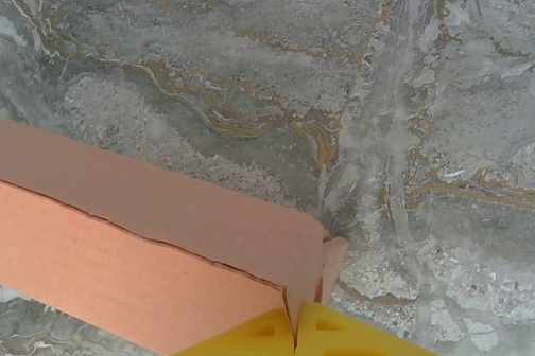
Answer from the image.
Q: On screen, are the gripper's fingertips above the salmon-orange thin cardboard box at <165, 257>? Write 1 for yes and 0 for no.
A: 0.
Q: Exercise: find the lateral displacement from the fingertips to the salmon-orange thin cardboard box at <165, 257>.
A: Left by 0.033 m.
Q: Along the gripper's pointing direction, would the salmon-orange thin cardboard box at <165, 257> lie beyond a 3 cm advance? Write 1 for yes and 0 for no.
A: 0
